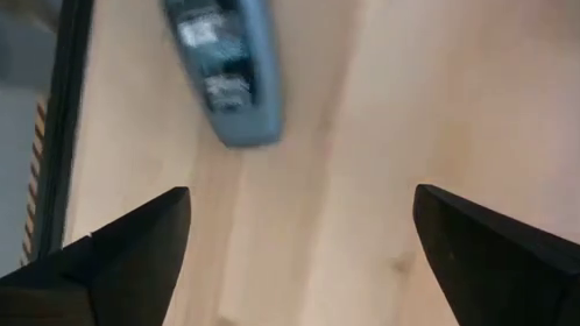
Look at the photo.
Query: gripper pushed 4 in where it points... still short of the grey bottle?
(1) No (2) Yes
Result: 1
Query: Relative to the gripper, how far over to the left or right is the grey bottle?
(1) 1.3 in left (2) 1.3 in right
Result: 1
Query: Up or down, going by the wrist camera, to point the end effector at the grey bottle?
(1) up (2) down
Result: 1
